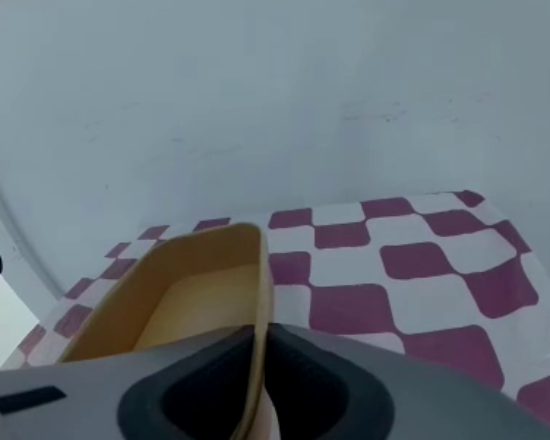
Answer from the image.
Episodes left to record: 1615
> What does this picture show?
A gripper with dark fingertips is at the edge of a tan container, above a purple and white checkered cloth next to a plain pale wall.
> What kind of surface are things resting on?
A purple and white checkered cloth
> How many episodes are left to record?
There are 1615 episodes left to record.
> From where the camera sits, does the container at pixel (173, 300) lie nearer than the point at (129, 329)? Write 1 for yes and 0 for no.
0
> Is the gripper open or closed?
Closed on the container's edge
> What's the camera's distance to the point at (173, 199)?
About 0.619 m.
